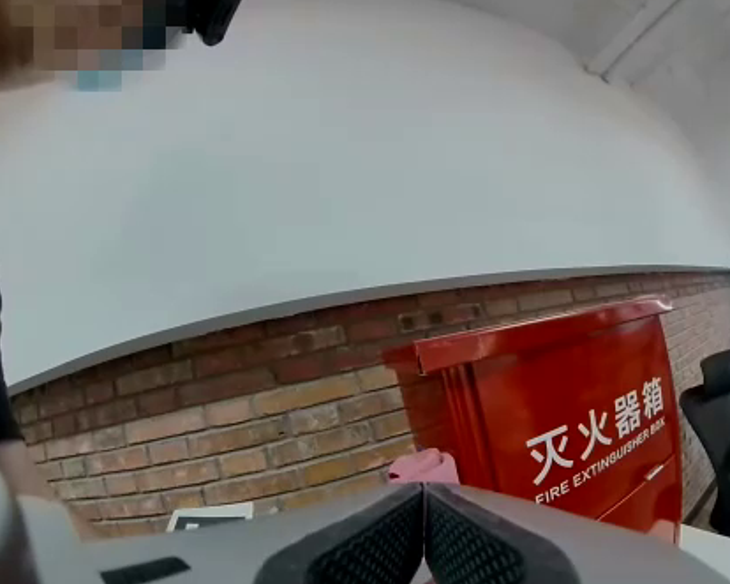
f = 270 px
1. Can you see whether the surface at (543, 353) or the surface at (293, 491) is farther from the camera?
The surface at (293, 491)
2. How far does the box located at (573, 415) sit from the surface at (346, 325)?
Roughly 50.6 cm
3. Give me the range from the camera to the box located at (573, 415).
Roughly 16.8 cm
